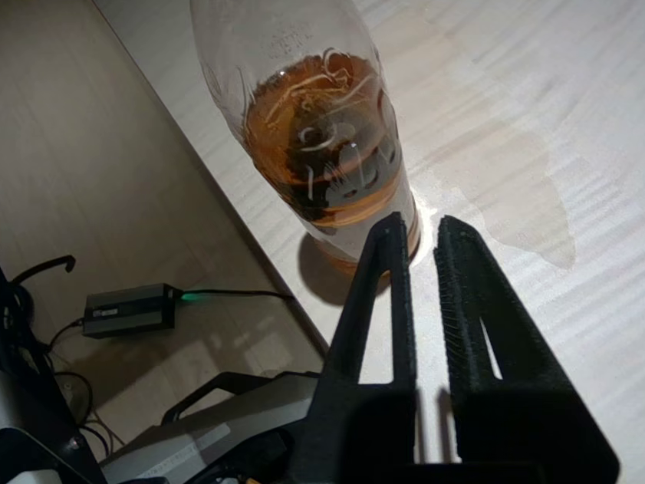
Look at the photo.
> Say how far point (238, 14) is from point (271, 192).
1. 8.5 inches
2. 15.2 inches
1.
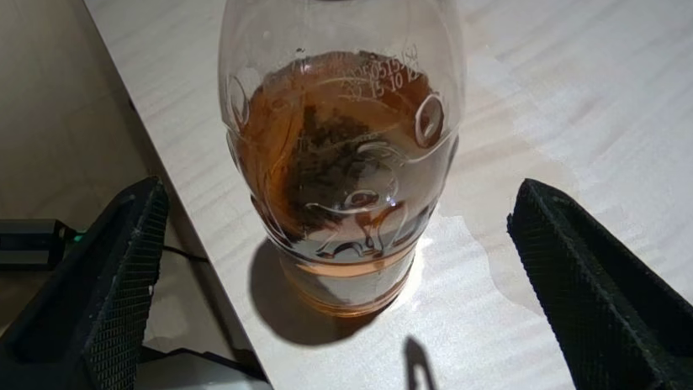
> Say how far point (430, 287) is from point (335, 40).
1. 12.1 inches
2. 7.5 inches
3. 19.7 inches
2.
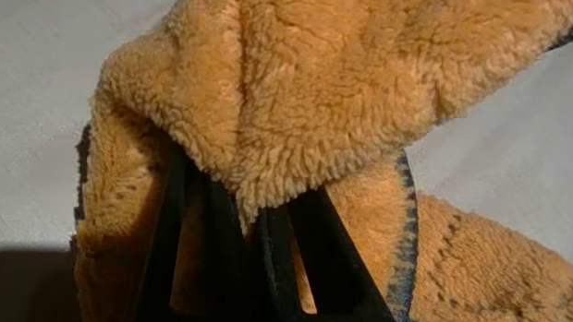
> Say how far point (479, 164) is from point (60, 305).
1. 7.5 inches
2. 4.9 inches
2.
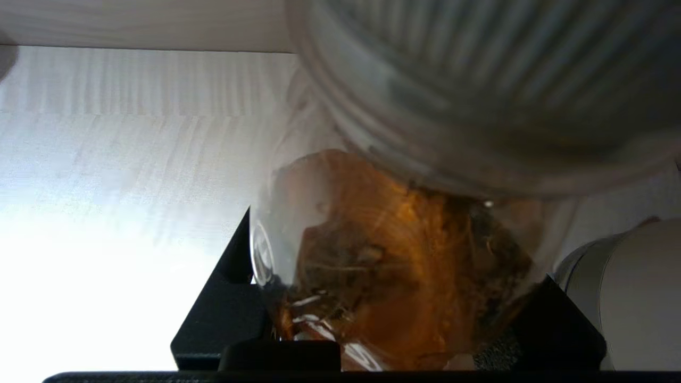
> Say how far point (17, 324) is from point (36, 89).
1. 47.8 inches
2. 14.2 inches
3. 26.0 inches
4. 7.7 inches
4.
